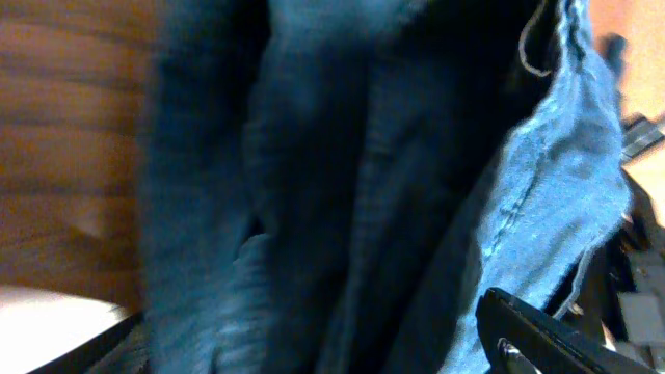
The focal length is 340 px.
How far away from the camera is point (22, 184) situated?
68mm

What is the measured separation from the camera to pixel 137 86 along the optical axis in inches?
3.17

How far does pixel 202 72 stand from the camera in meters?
0.087

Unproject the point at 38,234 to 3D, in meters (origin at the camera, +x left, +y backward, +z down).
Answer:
(0.063, -0.071, 0.010)

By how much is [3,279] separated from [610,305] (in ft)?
0.857

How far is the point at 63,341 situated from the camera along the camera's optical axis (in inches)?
3.05

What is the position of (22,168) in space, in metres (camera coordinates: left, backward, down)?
(0.063, -0.068, -0.004)

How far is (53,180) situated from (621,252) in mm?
256

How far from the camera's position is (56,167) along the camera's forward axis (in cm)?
7.2

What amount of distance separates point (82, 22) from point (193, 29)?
23mm

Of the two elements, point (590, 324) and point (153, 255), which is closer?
point (153, 255)

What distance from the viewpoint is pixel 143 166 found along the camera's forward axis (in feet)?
0.270

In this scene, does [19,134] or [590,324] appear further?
[590,324]

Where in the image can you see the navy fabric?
(343, 178)

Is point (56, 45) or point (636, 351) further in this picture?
point (636, 351)

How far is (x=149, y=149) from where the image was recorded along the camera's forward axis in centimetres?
8.2

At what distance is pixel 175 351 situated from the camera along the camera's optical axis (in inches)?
3.42
